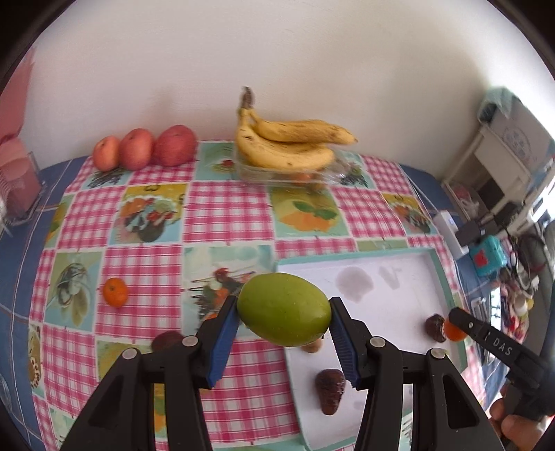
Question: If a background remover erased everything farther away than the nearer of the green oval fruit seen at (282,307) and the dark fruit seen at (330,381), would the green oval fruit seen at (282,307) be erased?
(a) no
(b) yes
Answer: (a)

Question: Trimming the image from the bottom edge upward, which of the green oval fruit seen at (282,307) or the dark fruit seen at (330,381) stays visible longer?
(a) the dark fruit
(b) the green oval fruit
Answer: (b)

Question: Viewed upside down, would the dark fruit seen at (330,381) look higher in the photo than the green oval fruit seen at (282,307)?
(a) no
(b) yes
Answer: (b)

